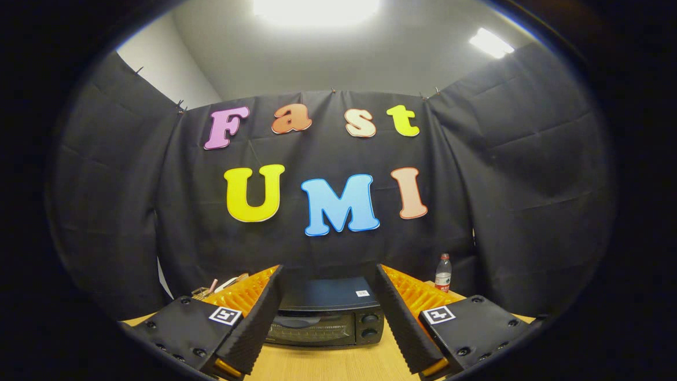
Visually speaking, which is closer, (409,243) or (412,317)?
(412,317)

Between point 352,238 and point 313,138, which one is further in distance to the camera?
point 313,138

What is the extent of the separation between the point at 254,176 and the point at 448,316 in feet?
3.203

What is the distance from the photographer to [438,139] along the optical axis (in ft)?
3.432

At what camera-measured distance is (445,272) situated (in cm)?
53.6

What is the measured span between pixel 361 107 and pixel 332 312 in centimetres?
122.4

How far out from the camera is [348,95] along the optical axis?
1158 millimetres

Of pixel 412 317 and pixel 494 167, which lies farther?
pixel 494 167

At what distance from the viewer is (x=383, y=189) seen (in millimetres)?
942

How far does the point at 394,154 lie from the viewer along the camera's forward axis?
1.021 m

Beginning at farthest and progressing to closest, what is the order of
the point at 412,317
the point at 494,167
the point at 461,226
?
the point at 461,226 > the point at 494,167 > the point at 412,317

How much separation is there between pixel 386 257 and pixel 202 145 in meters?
1.271

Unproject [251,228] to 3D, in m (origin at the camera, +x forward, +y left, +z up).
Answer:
(0.803, 0.405, -0.201)

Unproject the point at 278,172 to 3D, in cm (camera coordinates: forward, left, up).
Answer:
(91.4, 30.2, 10.6)

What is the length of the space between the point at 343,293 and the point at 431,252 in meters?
0.643

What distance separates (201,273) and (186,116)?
1273 millimetres

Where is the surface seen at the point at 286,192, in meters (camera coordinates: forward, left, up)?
(0.883, 0.250, -0.010)

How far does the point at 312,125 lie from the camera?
1.036m

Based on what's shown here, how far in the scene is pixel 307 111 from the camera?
1080 mm

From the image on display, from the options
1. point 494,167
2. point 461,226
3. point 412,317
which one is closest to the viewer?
point 412,317

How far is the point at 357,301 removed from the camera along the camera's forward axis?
0.368 m

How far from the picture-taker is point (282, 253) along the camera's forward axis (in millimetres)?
783

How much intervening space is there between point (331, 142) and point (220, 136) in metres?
0.691
